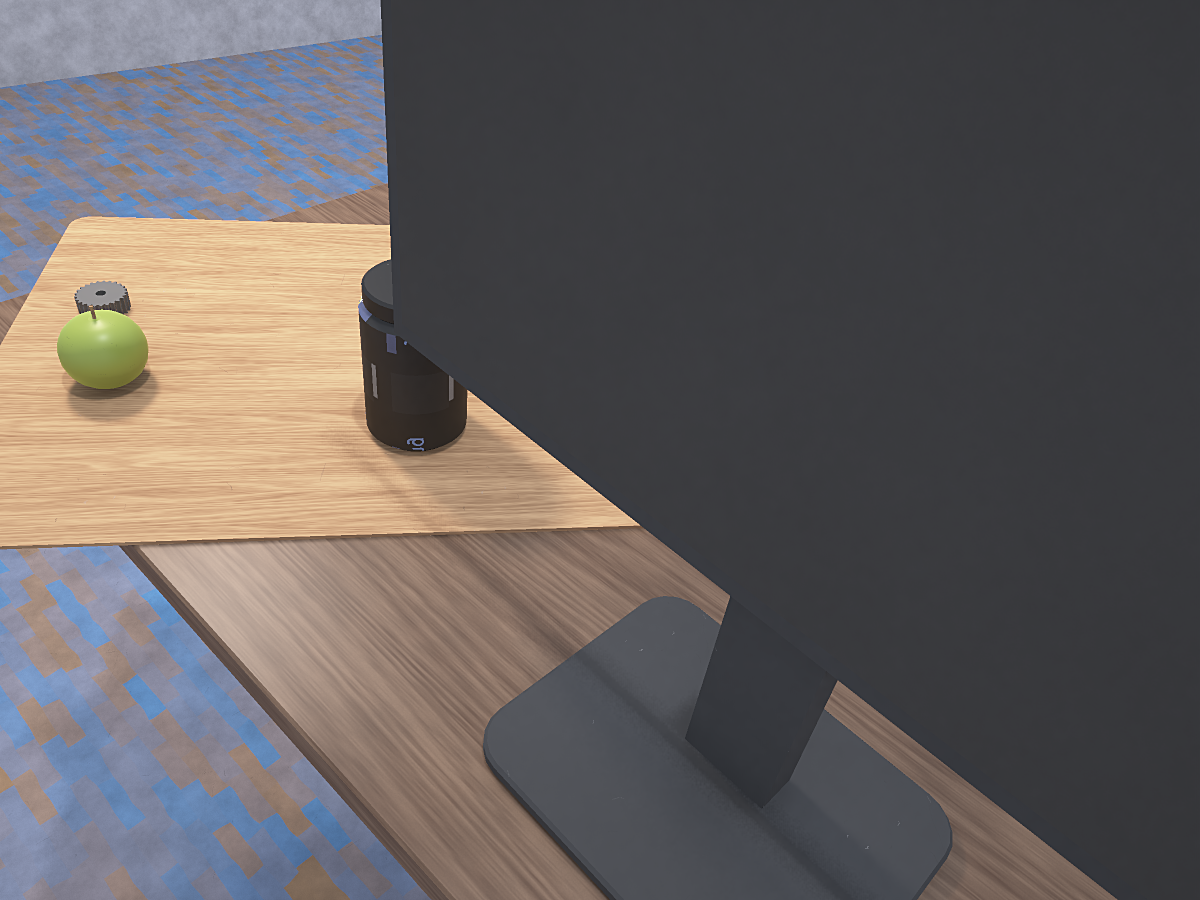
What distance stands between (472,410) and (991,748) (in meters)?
0.472

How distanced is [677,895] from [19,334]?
2.130 feet

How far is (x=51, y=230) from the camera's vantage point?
246.8 cm

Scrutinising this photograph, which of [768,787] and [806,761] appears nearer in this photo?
[768,787]

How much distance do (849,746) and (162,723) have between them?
1261 mm

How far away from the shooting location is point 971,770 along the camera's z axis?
35.3cm

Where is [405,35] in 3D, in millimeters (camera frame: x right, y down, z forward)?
(-89, -189, 416)

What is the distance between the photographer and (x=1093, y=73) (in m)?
0.227

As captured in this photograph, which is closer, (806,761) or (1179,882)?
(1179,882)

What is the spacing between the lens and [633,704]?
20.63 inches

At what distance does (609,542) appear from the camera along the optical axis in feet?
2.071

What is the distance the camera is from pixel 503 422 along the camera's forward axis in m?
0.711

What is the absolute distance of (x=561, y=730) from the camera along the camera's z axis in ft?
1.661

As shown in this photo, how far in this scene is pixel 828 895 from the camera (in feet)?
1.489

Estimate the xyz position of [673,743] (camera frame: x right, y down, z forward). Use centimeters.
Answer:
(4.1, 16.3, 50.8)

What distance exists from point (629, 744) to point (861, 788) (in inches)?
5.08

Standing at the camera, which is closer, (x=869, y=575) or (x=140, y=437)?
(x=869, y=575)
